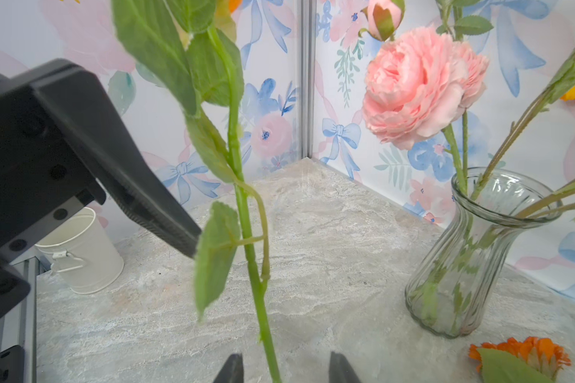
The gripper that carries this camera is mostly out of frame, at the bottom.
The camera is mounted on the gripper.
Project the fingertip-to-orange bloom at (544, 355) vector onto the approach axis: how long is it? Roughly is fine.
roughly 146 mm
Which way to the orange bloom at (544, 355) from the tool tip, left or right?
right
